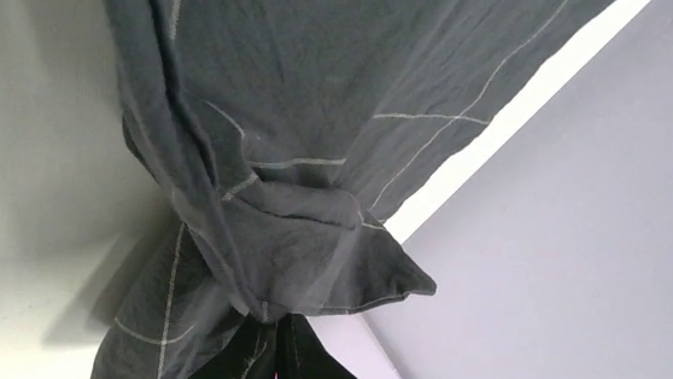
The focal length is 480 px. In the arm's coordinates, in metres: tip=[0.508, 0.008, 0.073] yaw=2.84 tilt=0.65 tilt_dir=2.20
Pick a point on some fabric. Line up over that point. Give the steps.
Fabric: pixel (296, 99)
Where the gripper would land: (202, 194)
Offset right in the image ≈ 0.030 m
Offset up in the image ≈ 0.043 m
Image right, in the arm's axes = (cos(yaw), sin(yaw)) = (cos(2.84), sin(2.84)) = (-0.955, 0.297)
Image up, in the arm's axes = (-sin(yaw), cos(yaw)) = (-0.297, -0.955)
Move = offset right × image right + offset up × image up = 0.030 × (-0.955, 0.297) + 0.043 × (-0.297, -0.955) = (-0.041, -0.032) m
New position = tip + move = (0.508, 0.008) + (-0.041, -0.032) = (0.467, -0.024) m
Length of the move = √((-0.041)² + (-0.032)²) = 0.052 m
Already lined up (within 0.02 m)? 0.052 ≥ 0.02, so no
